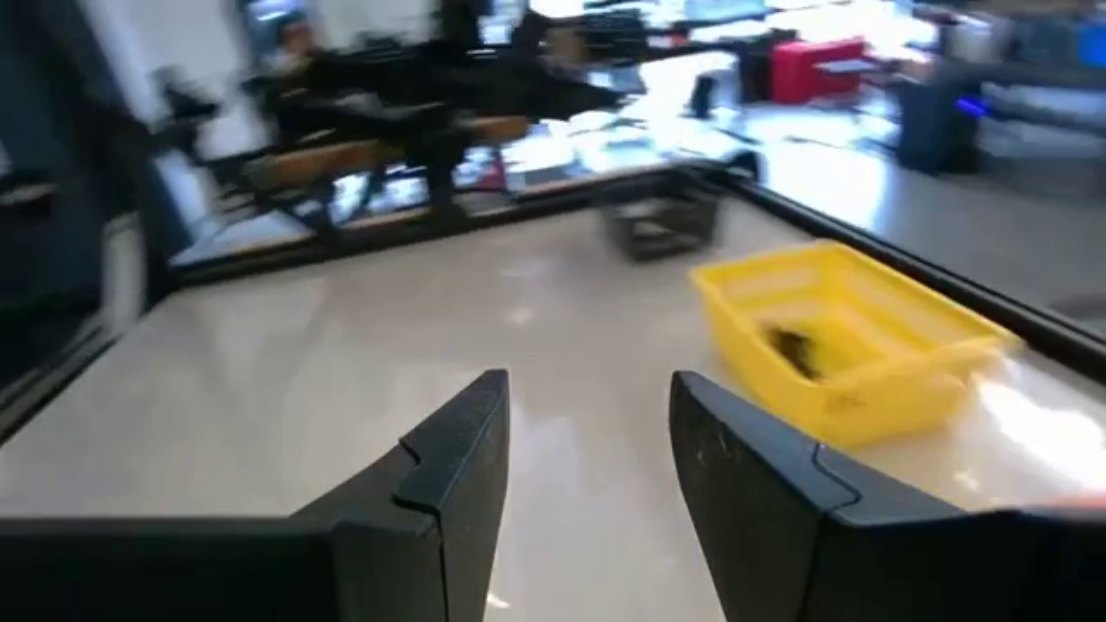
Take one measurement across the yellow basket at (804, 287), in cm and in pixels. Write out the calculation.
True size ≈ 17.3 cm
Edge pixels: (695, 270), (958, 408)
Apparent size = √((958 - 695)² + (408 - 270)²) = 297 px
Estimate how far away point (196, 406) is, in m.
0.42
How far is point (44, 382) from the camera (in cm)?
50.4
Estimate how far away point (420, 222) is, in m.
0.73
